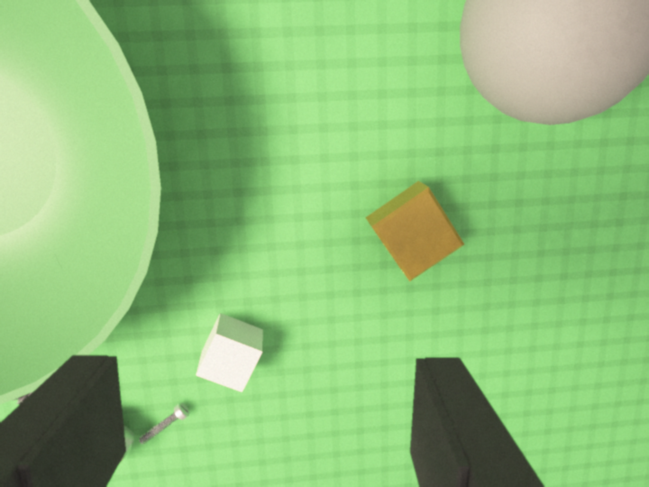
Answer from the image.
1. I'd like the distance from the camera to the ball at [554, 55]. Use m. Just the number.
0.155
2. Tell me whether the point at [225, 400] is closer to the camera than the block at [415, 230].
No.
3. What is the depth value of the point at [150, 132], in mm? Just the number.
157
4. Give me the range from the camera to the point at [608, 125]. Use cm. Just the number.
22.7
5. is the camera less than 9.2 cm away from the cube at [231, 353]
No.
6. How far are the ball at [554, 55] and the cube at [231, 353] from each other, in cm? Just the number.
16.1
